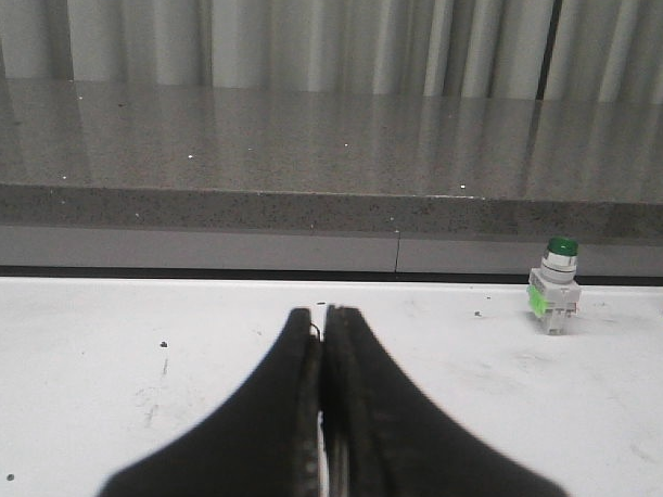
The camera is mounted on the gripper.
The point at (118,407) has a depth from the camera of 0.371 meters.
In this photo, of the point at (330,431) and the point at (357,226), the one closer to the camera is the point at (330,431).
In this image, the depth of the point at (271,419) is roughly 0.074 meters.
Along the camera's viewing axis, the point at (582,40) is 1.077 meters out.
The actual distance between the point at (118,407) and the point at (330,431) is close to 0.318 meters.
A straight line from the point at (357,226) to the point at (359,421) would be 0.448 meters long.
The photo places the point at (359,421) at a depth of 0.076 meters.
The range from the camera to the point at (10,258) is 0.526 meters.
